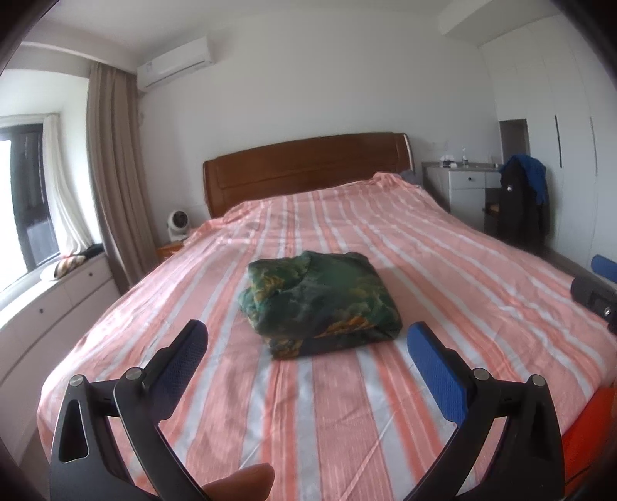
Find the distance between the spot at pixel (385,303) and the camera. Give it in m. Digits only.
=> 0.36
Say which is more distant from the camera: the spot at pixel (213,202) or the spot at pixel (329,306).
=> spot at pixel (213,202)
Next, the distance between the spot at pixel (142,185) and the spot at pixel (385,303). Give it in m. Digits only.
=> 2.30
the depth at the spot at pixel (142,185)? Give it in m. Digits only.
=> 1.78
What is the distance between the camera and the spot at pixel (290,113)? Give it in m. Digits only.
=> 1.73
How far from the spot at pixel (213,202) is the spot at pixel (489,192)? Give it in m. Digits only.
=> 2.32
